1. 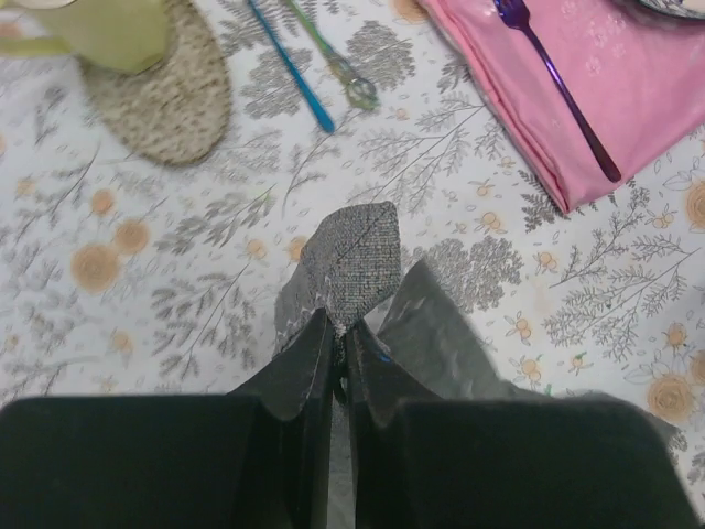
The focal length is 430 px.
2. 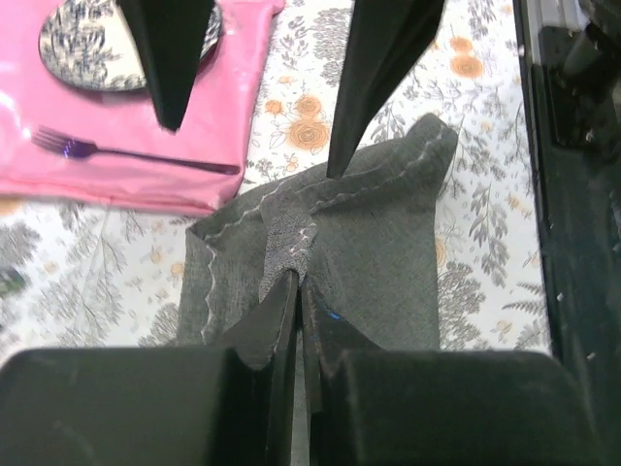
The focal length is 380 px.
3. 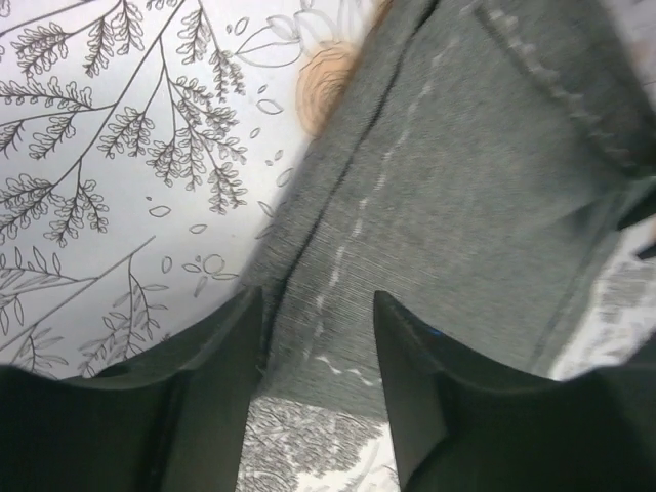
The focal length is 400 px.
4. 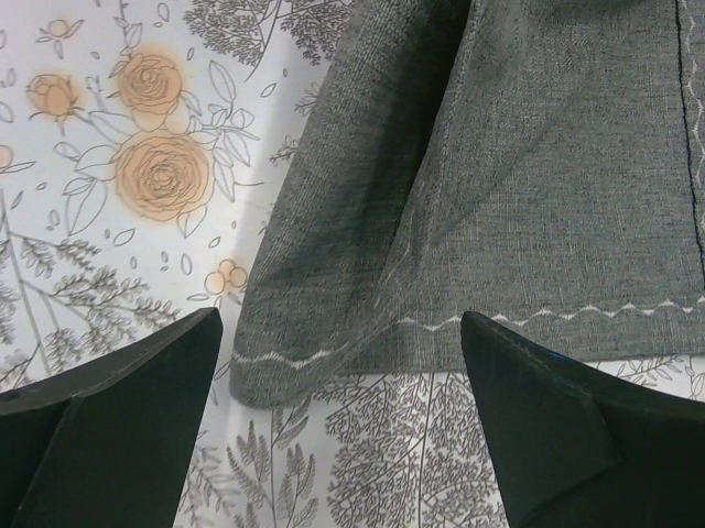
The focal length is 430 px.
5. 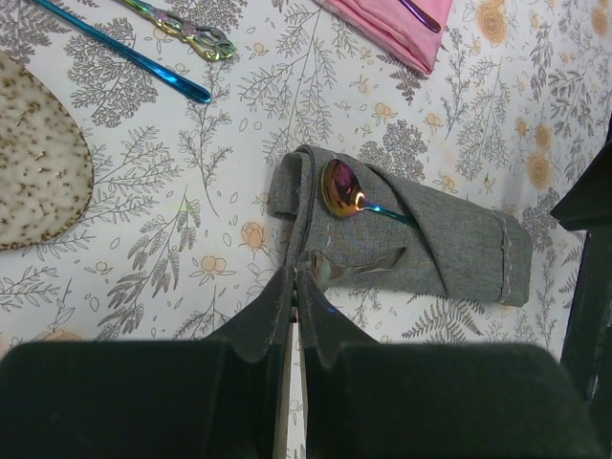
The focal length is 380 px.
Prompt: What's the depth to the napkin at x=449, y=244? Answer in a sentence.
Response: The napkin at x=449, y=244 is at a depth of 325 mm.

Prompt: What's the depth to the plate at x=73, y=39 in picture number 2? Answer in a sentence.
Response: The plate at x=73, y=39 in picture number 2 appears at a camera distance of 464 mm.

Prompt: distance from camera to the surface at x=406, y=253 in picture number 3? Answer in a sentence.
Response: The surface at x=406, y=253 in picture number 3 appears at a camera distance of 199 mm.

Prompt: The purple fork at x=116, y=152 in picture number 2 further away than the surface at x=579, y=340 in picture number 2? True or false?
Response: true

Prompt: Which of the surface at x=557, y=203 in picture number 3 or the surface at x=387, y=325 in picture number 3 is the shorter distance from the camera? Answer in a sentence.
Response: For the surface at x=557, y=203 in picture number 3 versus the surface at x=387, y=325 in picture number 3, closer to the camera is the surface at x=387, y=325 in picture number 3.

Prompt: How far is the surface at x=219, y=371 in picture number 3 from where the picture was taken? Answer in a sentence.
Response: From where the picture was taken, the surface at x=219, y=371 in picture number 3 is about 90 mm away.

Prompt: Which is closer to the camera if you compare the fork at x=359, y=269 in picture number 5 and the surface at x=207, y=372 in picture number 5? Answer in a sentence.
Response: Of the fork at x=359, y=269 in picture number 5 and the surface at x=207, y=372 in picture number 5, the shallower in depth is the surface at x=207, y=372 in picture number 5.

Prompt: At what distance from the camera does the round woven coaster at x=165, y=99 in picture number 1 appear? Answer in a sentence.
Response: In camera coordinates, the round woven coaster at x=165, y=99 in picture number 1 has a depth of 360 mm.

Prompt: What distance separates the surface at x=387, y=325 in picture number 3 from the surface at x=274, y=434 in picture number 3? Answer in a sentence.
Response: distance from the surface at x=387, y=325 in picture number 3 to the surface at x=274, y=434 in picture number 3 is roughly 120 mm

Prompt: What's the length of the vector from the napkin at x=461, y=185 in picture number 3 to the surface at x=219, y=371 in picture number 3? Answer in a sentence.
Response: As the crow flies, the napkin at x=461, y=185 in picture number 3 to the surface at x=219, y=371 in picture number 3 is 160 mm.

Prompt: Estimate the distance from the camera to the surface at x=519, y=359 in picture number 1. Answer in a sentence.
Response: The photo places the surface at x=519, y=359 in picture number 1 at a depth of 369 mm.

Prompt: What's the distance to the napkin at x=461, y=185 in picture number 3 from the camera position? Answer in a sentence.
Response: The napkin at x=461, y=185 in picture number 3 has a depth from the camera of 204 mm.

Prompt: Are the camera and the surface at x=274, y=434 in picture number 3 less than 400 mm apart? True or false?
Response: true

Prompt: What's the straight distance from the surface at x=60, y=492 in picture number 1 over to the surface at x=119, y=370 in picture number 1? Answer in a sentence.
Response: From the surface at x=60, y=492 in picture number 1 to the surface at x=119, y=370 in picture number 1 it is 383 mm.

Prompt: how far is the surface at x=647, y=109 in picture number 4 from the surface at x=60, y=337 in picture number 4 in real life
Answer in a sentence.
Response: The real-world distance between the surface at x=60, y=337 in picture number 4 and the surface at x=647, y=109 in picture number 4 is approximately 290 mm.

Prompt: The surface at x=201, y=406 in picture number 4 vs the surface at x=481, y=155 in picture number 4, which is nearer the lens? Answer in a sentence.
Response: In the depth comparison of the surface at x=201, y=406 in picture number 4 and the surface at x=481, y=155 in picture number 4, the closer one is the surface at x=201, y=406 in picture number 4.

